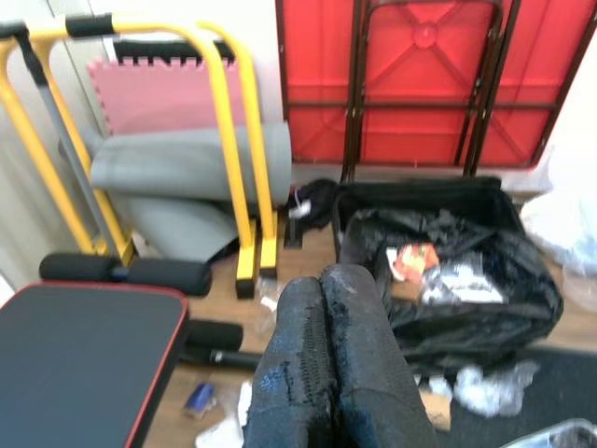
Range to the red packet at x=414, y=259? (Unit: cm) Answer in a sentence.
From the lens, the red packet at x=414, y=259 is about 98.9 centimeters away.
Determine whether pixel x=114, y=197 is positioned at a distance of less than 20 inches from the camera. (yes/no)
no
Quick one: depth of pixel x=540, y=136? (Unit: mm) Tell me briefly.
The distance from the camera to pixel x=540, y=136 is 1188 millimeters.
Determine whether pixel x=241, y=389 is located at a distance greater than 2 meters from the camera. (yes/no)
no
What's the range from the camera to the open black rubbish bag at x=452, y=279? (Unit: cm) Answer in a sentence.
Along the camera's viewing axis, the open black rubbish bag at x=452, y=279 is 95.7 centimeters out.
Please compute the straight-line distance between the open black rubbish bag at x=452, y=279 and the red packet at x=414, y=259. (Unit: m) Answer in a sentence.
The red packet at x=414, y=259 lies at a distance from the open black rubbish bag at x=452, y=279 of about 0.103 meters.
